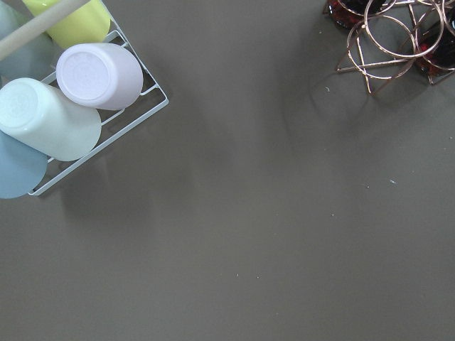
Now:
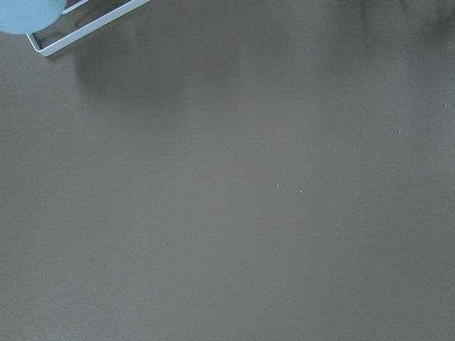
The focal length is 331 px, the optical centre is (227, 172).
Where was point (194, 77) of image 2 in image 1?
[157, 194]
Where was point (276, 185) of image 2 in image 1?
[236, 275]
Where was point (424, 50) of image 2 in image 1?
[341, 144]
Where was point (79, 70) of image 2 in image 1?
[65, 202]
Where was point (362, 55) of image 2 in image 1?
[291, 156]
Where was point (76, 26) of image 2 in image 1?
[60, 169]
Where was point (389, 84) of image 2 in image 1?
[317, 177]
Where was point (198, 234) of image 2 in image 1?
[175, 327]
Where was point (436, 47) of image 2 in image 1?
[351, 140]
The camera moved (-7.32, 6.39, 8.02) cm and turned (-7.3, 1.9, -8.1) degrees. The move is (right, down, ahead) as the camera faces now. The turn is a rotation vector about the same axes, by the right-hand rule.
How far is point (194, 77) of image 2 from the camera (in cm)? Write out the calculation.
Same point in image 1: (157, 194)
Lens distortion: small
Without the rotation = (157, 194) rotated by (7.3, -1.9, 8.1) degrees = (146, 141)
Shift in y = 141 − 77 = 64 px
Pixels from centre = 141 − 172 = -31 px
Depth = (focal length × move down − pixels from centre × move ahead) ÷ shift = (331 × 6.39 − (-31) × 8.02) ÷ 64 = (2115.09 − (-248.62)) ÷ 64 = 2363.71 ÷ 64 = 36.9 cm
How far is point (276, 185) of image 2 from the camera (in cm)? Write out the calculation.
Same point in image 1: (236, 275)
Lens distortion: small
Without the rotation = (236, 275) rotated by (7.3, -1.9, 8.1) degrees = (214, 230)
Shift in x = 214 − 276 = -62 px
Pixels from centre = 214 − 227 = -13 px
Depth = (focal length × move right − pixels from centre × move ahead) ÷ shift = (331 × (-7.32) − (-13) × 8.02) ÷ (-62) = (-2422.92 − (-104.26)) ÷ (-62) = -2318.66 ÷ (-62) = 37.4 cm
